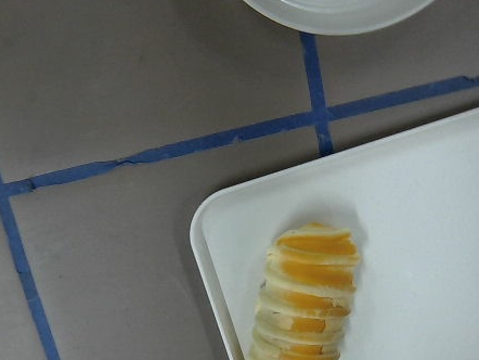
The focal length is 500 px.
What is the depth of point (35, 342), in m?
0.395
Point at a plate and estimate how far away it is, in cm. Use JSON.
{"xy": [441, 202], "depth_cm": 37.5}
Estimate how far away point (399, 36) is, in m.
0.347
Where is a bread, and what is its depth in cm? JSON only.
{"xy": [308, 288], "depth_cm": 34.5}
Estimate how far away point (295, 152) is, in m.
0.365
